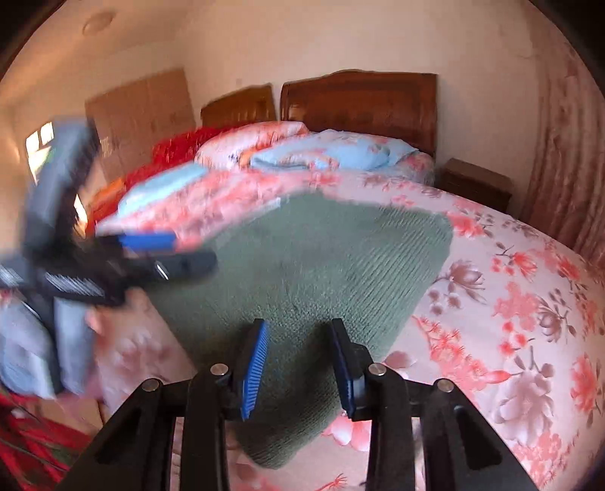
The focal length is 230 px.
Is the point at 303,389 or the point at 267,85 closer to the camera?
the point at 303,389

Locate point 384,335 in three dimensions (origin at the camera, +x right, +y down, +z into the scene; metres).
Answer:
(0.051, 0.044, 0.127)

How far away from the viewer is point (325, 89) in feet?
4.973

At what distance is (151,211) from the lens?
22.00 inches

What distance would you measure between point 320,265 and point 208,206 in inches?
15.80

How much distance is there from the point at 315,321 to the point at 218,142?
4.760 feet

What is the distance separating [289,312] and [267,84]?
8.515 ft

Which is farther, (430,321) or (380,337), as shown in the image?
(430,321)

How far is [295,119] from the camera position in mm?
1867

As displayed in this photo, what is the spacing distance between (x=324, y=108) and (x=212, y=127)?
1909 mm

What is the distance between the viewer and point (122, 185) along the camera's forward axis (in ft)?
5.641

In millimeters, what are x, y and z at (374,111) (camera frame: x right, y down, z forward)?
(549, -1090, 1360)

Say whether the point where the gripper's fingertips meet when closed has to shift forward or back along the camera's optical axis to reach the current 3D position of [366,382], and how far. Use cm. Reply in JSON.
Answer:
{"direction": "back", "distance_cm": 5.8}

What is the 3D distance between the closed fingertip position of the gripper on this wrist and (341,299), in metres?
0.033

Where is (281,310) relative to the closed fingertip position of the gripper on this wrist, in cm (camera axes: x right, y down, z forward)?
(-1.2, -0.6, 1.6)

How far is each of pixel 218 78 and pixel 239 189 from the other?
298.5cm

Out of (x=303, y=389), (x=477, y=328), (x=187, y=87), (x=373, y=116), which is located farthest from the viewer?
(x=187, y=87)

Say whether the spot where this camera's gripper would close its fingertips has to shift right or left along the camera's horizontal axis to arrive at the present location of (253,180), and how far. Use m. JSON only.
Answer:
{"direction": "left", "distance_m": 0.116}

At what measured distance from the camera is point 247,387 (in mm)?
71

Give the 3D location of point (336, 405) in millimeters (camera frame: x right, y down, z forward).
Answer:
(19, 72, 99)

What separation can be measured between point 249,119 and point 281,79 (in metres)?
0.662

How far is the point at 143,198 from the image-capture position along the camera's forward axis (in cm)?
104.8

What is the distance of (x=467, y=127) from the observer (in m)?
1.028

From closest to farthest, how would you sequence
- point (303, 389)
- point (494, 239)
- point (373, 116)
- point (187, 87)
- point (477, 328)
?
point (303, 389) → point (477, 328) → point (494, 239) → point (373, 116) → point (187, 87)

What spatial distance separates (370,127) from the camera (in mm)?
1444

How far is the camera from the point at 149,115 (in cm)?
251.0

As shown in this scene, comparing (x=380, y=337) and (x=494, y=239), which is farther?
(x=494, y=239)
